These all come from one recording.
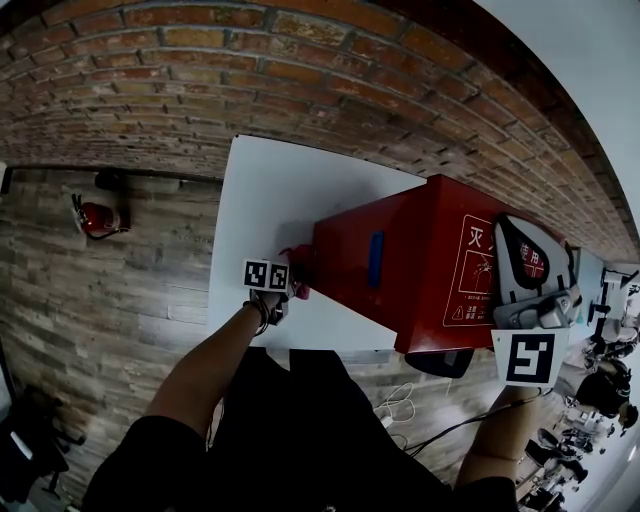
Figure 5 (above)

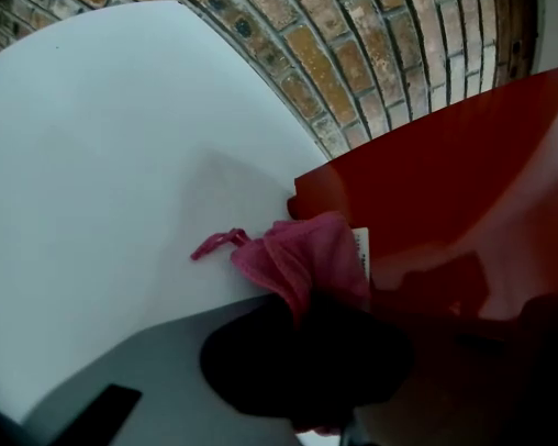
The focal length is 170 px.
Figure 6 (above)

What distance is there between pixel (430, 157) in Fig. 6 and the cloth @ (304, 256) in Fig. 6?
~123 mm.
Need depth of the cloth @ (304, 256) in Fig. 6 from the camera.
~112 mm.
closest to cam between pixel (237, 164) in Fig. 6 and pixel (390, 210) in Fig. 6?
Pixel (390, 210) in Fig. 6.
